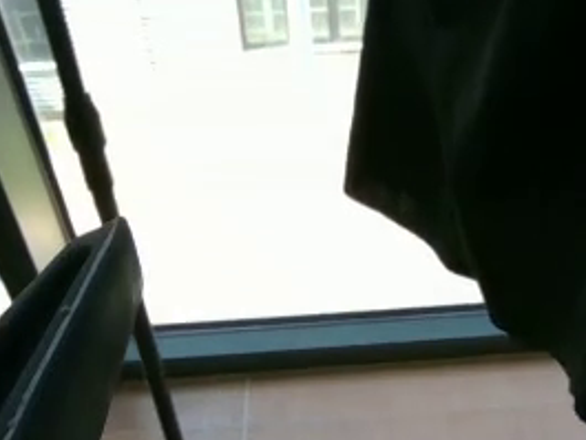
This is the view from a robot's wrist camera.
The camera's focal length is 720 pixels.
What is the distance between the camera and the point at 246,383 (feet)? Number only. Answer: 5.0
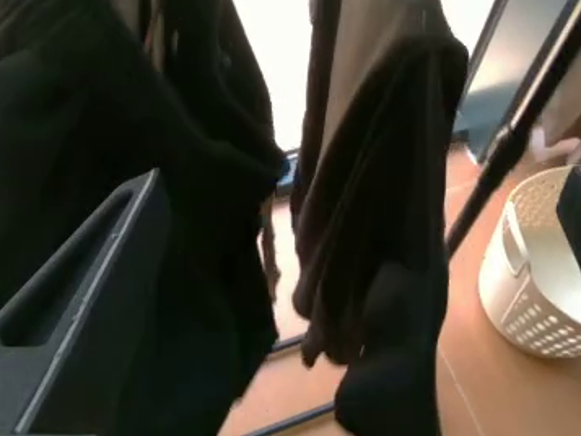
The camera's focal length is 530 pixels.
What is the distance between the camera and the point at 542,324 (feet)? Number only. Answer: 3.3
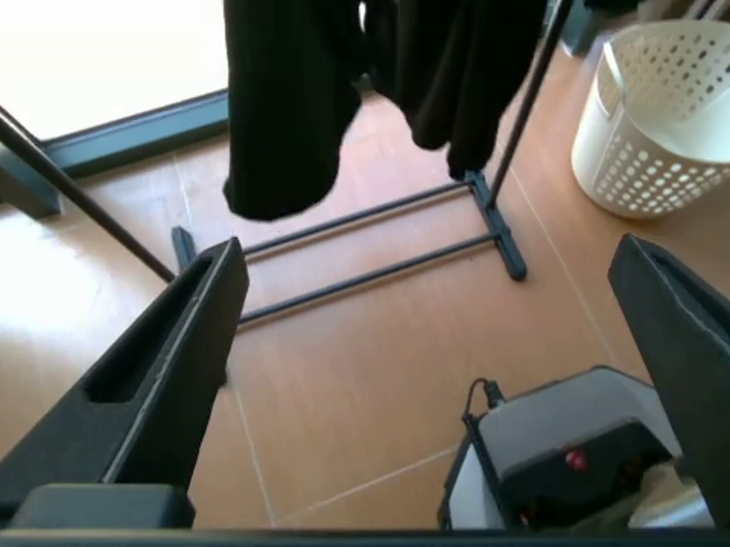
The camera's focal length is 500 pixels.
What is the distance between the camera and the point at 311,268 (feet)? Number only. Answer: 4.0
